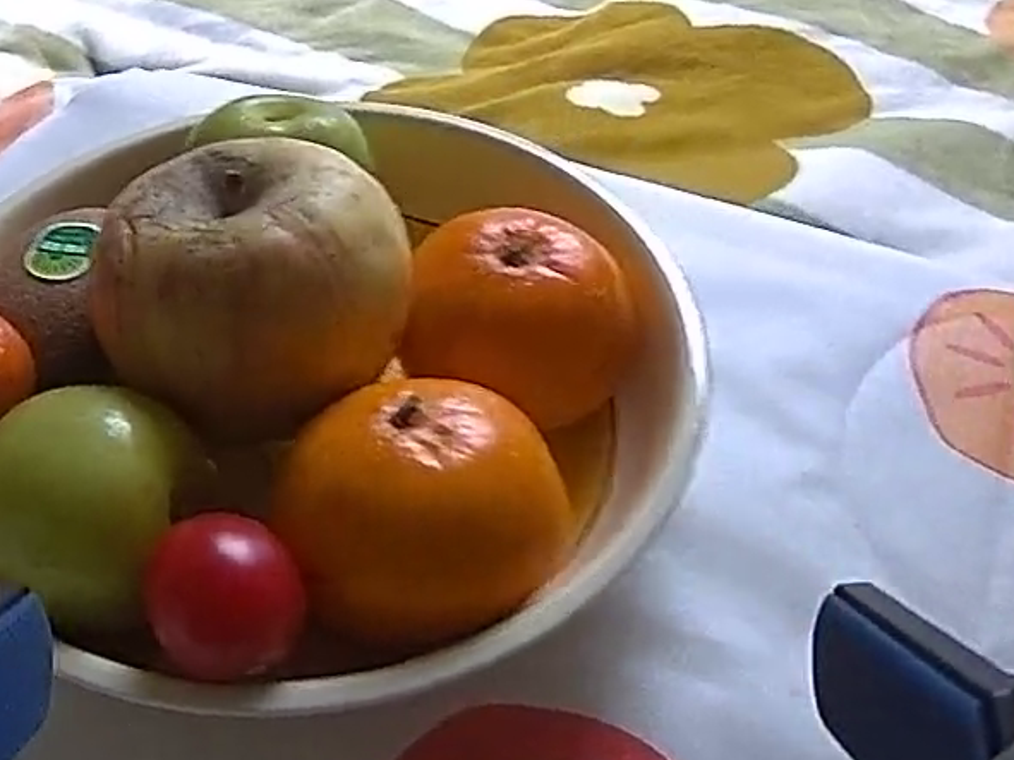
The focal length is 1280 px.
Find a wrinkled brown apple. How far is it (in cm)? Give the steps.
Position in the image: (251, 289)
Endpoints: (110, 368), (388, 192)
Size in pixels = √((388 - 110)² + (368 - 192)²) = 329 px
Actual size ≈ 7.3 cm
Distance = focal length × actual size / size in pixels = 1280 × 7.3 / 329 = 28.4 cm
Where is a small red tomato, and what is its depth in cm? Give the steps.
Position in the image: (223, 596)
Endpoints: (212, 514), (237, 680)
Size in pixels = √((237 - 212)² + (680 - 514)²) = 168 px
Actual size ≈ 3.3 cm
Distance = focal length × actual size / size in pixels = 1280 × 3.3 / 168 = 25.1 cm
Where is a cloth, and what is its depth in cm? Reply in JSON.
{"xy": [1004, 615], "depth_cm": 27.9}
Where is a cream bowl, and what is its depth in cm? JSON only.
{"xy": [669, 340], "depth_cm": 30.3}
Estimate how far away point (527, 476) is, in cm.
25.4
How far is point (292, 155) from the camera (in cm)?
29.1
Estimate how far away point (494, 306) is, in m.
0.29
